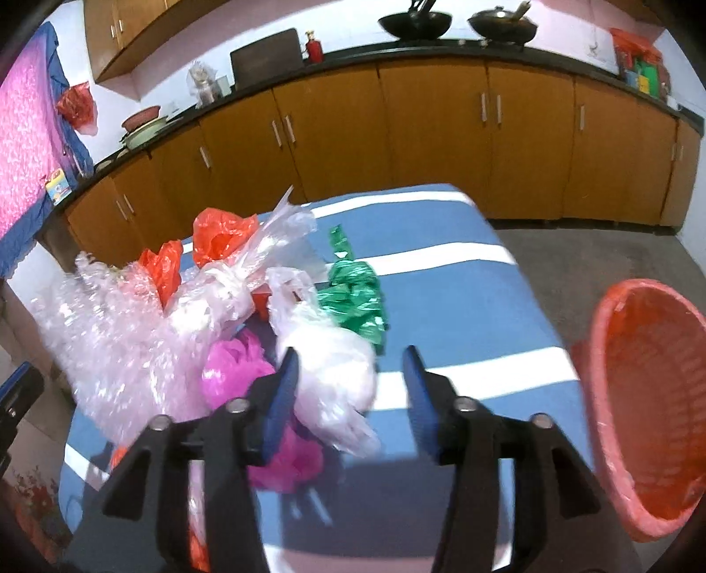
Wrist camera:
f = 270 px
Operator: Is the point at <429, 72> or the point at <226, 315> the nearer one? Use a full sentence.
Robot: Of the point at <429, 72> and the point at <226, 315>, the camera is closer to the point at <226, 315>.
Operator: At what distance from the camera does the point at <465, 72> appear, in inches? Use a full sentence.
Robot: The z-distance from the camera to the point at <465, 72> is 24.7 inches.
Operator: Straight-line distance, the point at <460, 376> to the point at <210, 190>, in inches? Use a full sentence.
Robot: The distance from the point at <460, 376> to the point at <210, 190> is 51.0 inches.
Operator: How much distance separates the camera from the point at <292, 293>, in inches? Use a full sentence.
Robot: The camera is separated from the point at <292, 293> by 6.9 inches.
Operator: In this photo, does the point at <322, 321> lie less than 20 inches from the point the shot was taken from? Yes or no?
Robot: Yes.
